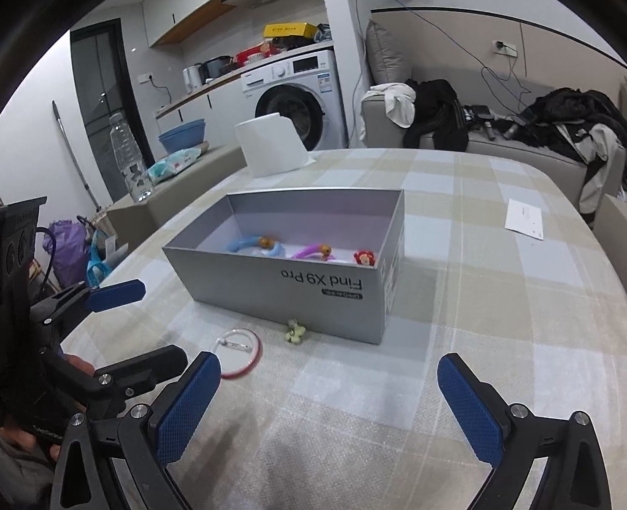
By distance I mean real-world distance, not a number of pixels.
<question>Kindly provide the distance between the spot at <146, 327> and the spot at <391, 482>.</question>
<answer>Somewhere around 24.6 cm.</answer>
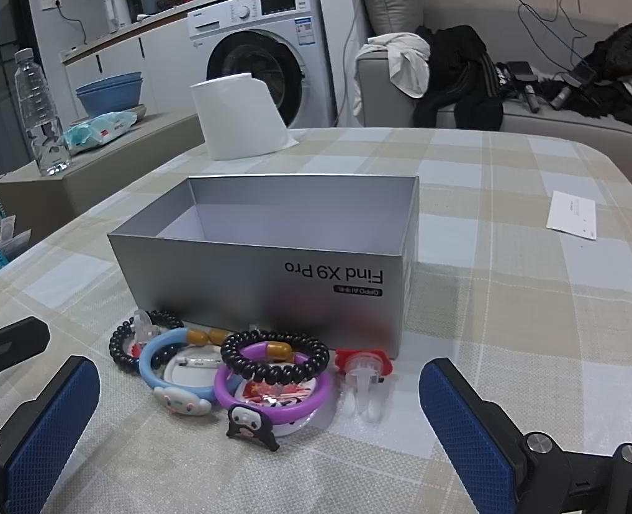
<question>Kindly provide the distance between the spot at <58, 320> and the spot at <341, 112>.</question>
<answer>Somewhere around 138.8 cm.</answer>
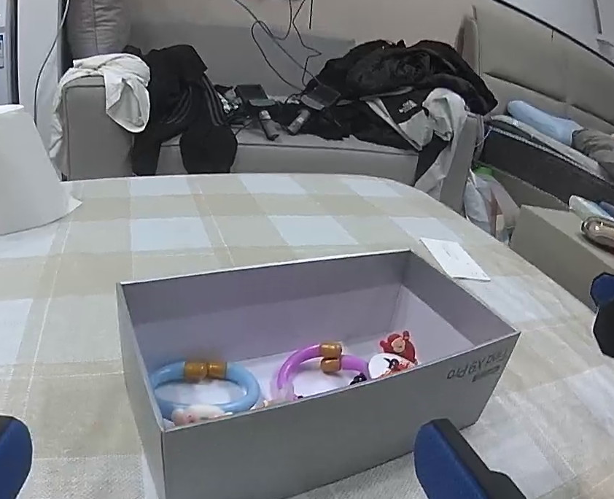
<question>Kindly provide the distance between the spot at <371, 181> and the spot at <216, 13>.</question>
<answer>Somewhere around 137.7 cm.</answer>
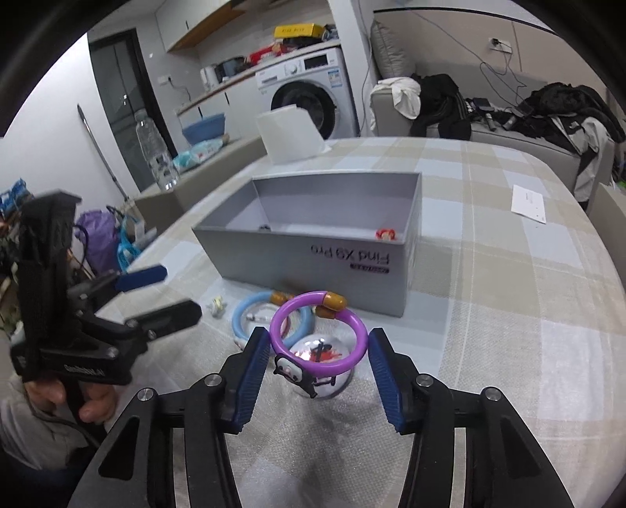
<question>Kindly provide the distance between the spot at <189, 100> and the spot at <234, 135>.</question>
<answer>Somewhere around 89.7 cm.</answer>
